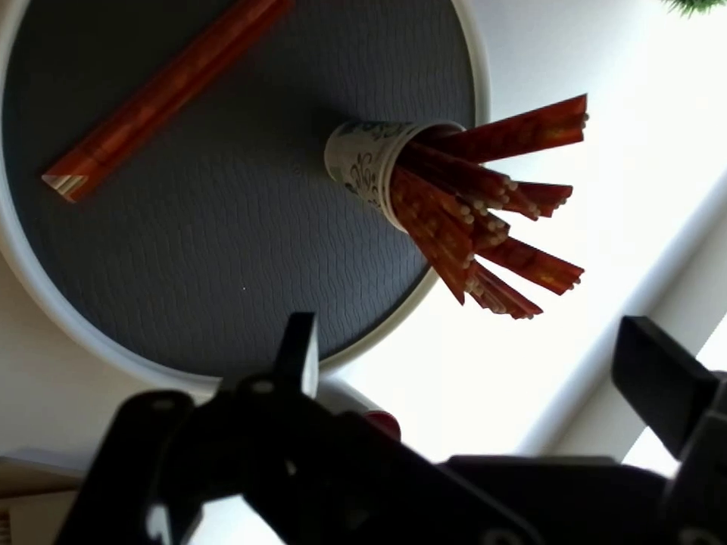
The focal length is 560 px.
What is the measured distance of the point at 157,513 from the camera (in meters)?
0.082

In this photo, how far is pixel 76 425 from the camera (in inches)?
18.57

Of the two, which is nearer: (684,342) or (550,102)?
(550,102)

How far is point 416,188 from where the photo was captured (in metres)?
0.360

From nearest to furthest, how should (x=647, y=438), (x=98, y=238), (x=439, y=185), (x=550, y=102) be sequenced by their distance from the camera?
(x=439, y=185) → (x=98, y=238) → (x=550, y=102) → (x=647, y=438)

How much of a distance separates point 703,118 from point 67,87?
864 millimetres

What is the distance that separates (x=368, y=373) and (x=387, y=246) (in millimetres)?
159

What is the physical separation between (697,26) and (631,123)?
15.9cm

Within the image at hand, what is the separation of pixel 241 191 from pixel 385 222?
0.516 feet

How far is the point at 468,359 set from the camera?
0.739 m

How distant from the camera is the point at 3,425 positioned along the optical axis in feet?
1.437

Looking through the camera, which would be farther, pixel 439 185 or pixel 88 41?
pixel 88 41

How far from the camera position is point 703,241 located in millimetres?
1001

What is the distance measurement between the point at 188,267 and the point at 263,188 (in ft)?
0.298

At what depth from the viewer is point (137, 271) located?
437 millimetres

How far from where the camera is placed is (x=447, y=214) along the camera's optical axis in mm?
321

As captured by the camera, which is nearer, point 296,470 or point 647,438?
point 296,470

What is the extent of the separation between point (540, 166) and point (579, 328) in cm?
31.8

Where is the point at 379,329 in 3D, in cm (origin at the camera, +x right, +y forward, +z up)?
(1.7, 60.1, -6.2)

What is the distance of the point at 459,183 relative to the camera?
318mm

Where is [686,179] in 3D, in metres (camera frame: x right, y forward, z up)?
(0.516, 0.892, 0.148)

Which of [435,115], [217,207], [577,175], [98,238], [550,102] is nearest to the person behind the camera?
[98,238]

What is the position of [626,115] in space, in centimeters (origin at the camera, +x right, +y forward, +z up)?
(34.7, 73.8, 20.8)
